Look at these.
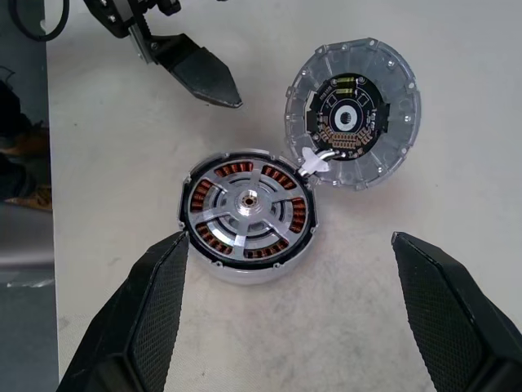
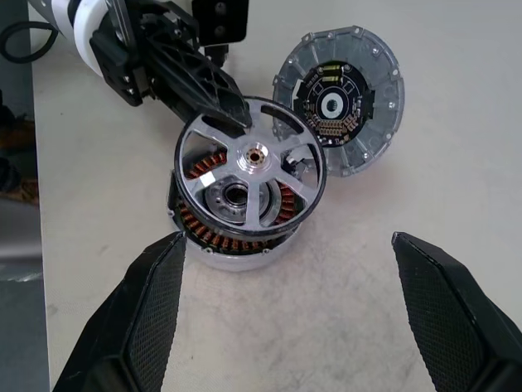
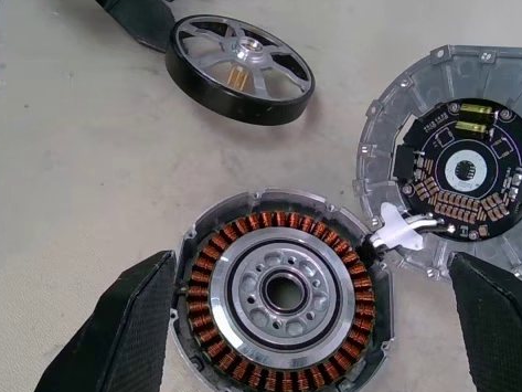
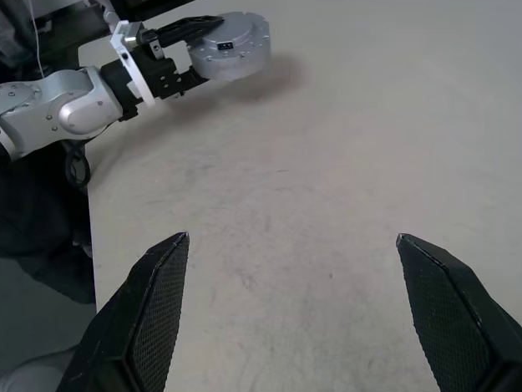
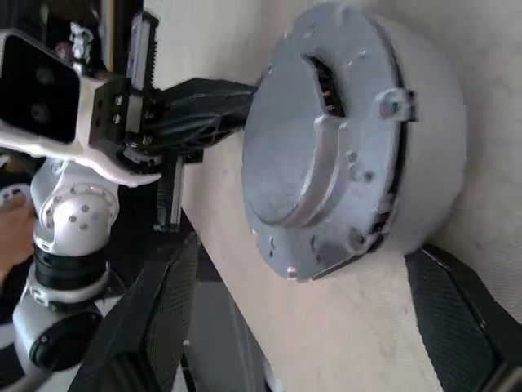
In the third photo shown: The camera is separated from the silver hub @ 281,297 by 17 centimetres.
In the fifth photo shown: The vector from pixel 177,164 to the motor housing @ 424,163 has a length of 15 centimetres.
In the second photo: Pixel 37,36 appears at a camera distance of 31 centimetres.
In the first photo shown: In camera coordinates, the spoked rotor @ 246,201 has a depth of 21 centimetres.
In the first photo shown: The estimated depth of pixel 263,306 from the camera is 20 centimetres.
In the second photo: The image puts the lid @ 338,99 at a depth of 20 centimetres.
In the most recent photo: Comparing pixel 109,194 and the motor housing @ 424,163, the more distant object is pixel 109,194.
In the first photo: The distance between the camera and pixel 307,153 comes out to 21 centimetres.
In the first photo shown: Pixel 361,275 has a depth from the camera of 22 centimetres.
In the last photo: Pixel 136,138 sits 17 centimetres from the camera.
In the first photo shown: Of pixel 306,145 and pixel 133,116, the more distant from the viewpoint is pixel 133,116.
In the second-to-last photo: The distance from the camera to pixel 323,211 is 27 centimetres.
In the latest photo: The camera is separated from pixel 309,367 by 17 centimetres.
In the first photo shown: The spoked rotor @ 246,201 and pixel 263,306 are 7 centimetres apart.
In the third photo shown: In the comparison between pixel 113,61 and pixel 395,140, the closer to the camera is pixel 395,140.
